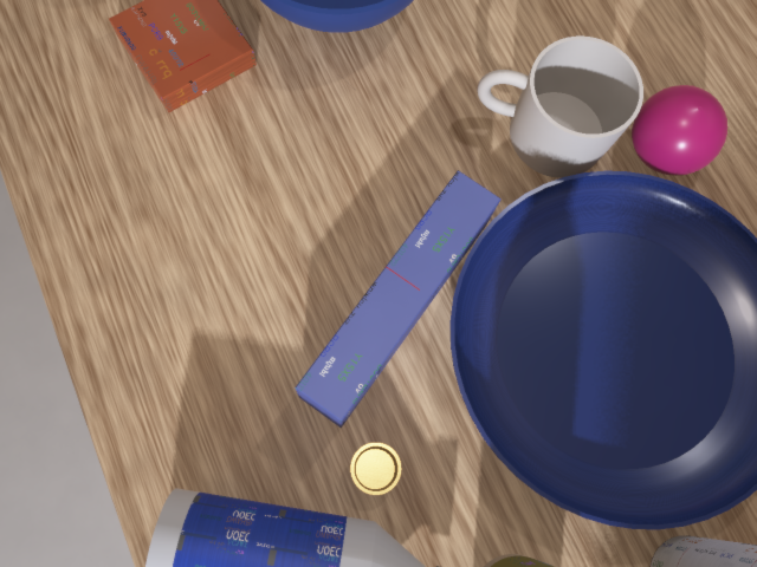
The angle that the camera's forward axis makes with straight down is 16 degrees.
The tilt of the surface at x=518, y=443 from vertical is 64 degrees.
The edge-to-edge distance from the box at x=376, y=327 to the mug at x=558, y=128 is 6.0 centimeters.
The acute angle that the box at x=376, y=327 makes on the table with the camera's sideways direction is 55 degrees.
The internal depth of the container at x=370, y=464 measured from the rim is 1.2 centimeters.
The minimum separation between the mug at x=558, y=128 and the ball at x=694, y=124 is 1.0 centimeters.
